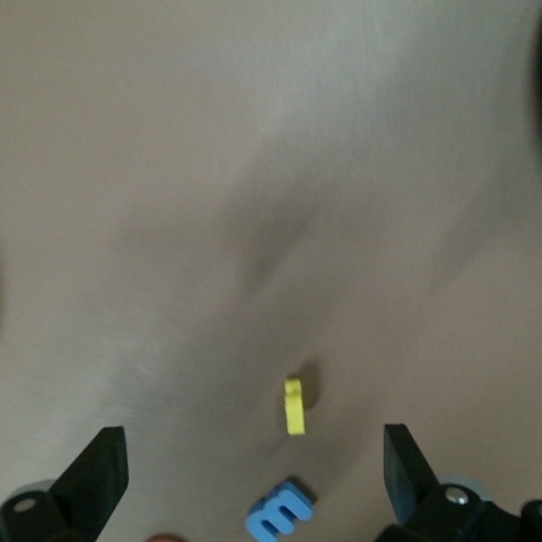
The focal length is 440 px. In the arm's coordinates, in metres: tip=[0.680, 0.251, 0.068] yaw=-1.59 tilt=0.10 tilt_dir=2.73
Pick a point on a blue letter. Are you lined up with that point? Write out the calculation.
Blue letter: at (282, 510)
Where the gripper would land: (268, 356)
Gap right in the image ≈ 0.008 m
Gap up in the image ≈ -0.093 m
Image right, in the arm's axes = (cos(yaw), sin(yaw)) = (cos(-1.59), sin(-1.59)) = (-0.019, -1.000)
Image up, in the arm's axes = (-sin(yaw), cos(yaw)) = (1.000, -0.019)
Move = gap right · image right + gap up · image up = 0.008 · (-0.019, -1.000) + (-0.093) · (1.000, -0.019) = (-0.093, -0.006) m
New position = tip + move = (0.680, 0.251) + (-0.093, -0.006) = (0.587, 0.245) m
Distance to move = √((-0.093)² + (-0.006)²) = 0.093 m
Lined up (within 0.02 m)? 0.093 ≥ 0.02, so no
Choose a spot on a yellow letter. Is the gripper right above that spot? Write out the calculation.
Yellow letter: at (296, 407)
Where the gripper would land: (268, 356)
Gap right in the image ≈ 0.015 m
Gap up in the image ≈ -0.019 m
Image right, in the arm's axes = (cos(yaw), sin(yaw)) = (cos(-1.59), sin(-1.59)) = (-0.019, -1.000)
Image up, in the arm's axes = (-sin(yaw), cos(yaw)) = (1.000, -0.019)
Move = gap right · image right + gap up · image up = 0.015 · (-0.019, -1.000) + (-0.019) · (1.000, -0.019) = (-0.019, -0.015) m
New position = tip + move = (0.680, 0.251) + (-0.019, -0.015) = (0.661, 0.236) m
Distance to move = √((-0.019)² + (-0.015)²) = 0.024 m
Lined up (within 0.02 m)? 0.024 ≥ 0.02, so no
